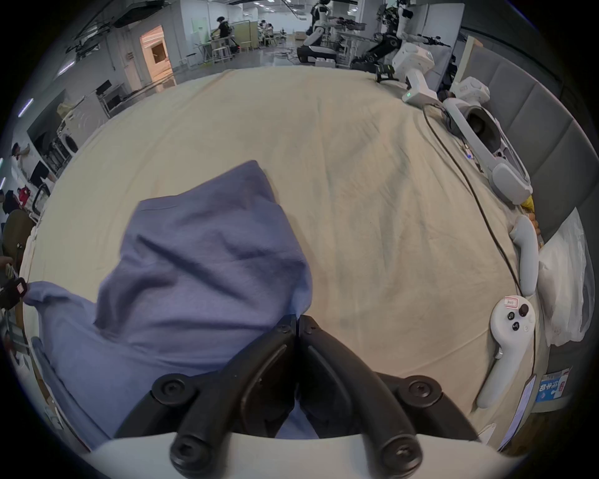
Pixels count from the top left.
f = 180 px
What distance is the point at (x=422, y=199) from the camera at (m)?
about 0.159 m
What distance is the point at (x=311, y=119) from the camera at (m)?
about 0.212 m
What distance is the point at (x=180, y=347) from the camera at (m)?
about 0.101 m
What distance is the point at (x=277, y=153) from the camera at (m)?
about 0.176 m
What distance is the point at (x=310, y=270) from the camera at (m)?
about 0.125 m
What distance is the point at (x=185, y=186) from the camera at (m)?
about 0.156 m
